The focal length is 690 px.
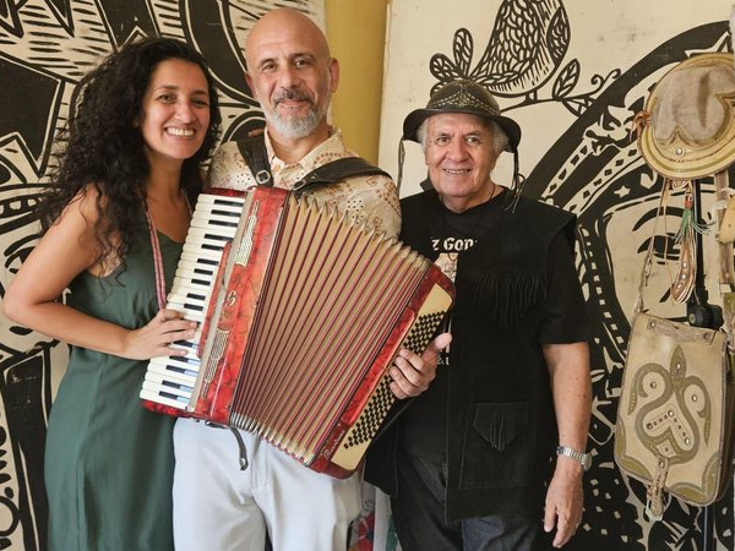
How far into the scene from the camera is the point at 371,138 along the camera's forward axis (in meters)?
3.15

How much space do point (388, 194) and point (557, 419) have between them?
27.6 inches

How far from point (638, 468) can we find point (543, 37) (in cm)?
152

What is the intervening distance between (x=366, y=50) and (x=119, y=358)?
195 cm

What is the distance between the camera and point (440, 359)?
1679 millimetres

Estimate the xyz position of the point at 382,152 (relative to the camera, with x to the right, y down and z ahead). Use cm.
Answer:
(7, -54, 303)

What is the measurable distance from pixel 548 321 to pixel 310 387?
0.61 m

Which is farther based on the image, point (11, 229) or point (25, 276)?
point (11, 229)

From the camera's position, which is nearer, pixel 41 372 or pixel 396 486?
pixel 396 486

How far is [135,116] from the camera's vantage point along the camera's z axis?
1663 millimetres

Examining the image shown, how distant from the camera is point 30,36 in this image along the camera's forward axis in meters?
2.02

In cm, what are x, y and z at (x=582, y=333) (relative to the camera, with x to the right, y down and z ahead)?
(53, 14, 169)

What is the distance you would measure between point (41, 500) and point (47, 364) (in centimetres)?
41

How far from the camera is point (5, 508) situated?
2.04 meters

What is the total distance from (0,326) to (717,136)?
193 centimetres

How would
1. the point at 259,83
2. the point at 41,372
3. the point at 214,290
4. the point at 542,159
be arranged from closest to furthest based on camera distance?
the point at 214,290 → the point at 259,83 → the point at 41,372 → the point at 542,159

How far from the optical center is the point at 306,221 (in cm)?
146

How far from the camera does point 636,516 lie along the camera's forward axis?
7.38 feet

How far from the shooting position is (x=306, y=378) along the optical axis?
1.52 metres

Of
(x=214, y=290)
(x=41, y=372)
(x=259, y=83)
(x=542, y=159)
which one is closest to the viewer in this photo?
(x=214, y=290)

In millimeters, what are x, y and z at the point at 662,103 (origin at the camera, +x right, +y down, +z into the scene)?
(710, -415, 1642)

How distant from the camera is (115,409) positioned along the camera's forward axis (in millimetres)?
1581
